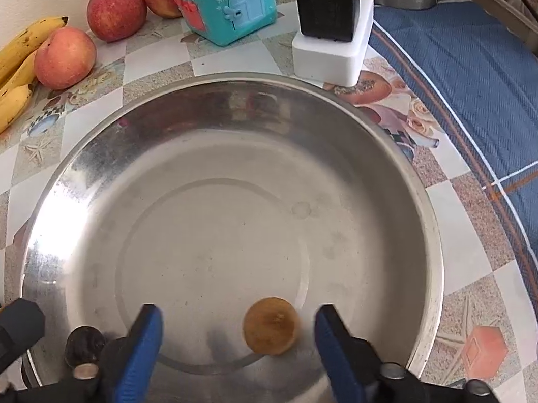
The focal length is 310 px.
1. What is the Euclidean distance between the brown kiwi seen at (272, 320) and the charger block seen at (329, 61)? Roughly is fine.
approximately 17 cm
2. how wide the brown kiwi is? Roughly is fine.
approximately 3 cm
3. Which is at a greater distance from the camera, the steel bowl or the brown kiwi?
the steel bowl
